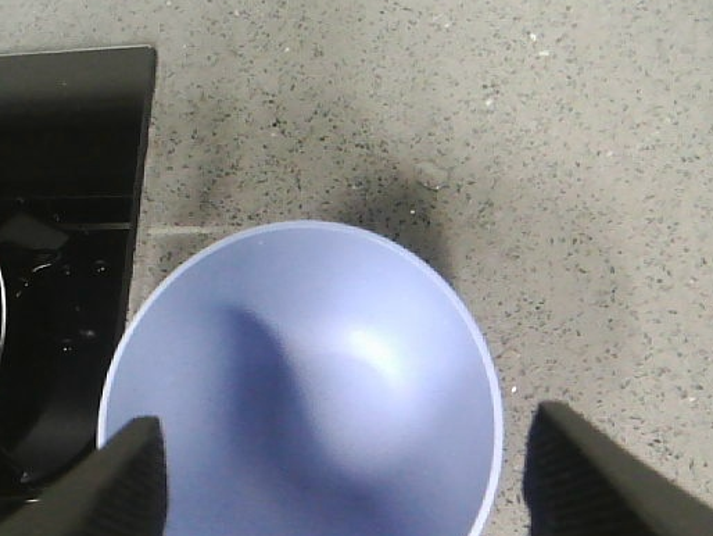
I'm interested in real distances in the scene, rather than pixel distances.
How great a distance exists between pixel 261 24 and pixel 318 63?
43mm

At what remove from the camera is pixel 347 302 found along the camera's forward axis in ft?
0.982

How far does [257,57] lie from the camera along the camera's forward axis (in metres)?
0.370

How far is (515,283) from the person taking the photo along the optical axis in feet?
1.026

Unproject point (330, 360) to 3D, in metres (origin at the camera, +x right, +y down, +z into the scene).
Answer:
(-0.012, 0.042, 0.308)

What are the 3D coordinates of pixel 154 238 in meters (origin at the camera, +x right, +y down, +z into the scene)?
(-0.105, -0.015, 0.352)

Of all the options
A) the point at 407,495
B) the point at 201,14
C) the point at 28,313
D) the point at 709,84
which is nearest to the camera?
the point at 407,495

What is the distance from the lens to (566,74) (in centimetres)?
33.7

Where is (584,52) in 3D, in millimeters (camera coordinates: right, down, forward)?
(112, -106, 338)

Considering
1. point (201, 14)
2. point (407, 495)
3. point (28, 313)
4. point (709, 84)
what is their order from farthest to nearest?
point (201, 14), point (28, 313), point (709, 84), point (407, 495)

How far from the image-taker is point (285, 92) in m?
0.362

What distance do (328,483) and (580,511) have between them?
0.228m

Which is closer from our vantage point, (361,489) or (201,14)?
(361,489)

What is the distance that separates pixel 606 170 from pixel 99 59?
278 mm

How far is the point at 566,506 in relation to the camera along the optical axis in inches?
3.36

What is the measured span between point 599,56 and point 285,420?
0.757 feet

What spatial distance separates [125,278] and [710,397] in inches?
10.86

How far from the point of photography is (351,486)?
0.964 ft

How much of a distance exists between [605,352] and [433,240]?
9.1 cm

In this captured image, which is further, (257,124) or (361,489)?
(257,124)

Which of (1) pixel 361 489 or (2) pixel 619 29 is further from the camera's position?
(2) pixel 619 29

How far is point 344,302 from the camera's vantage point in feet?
0.983

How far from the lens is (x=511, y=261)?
316 mm
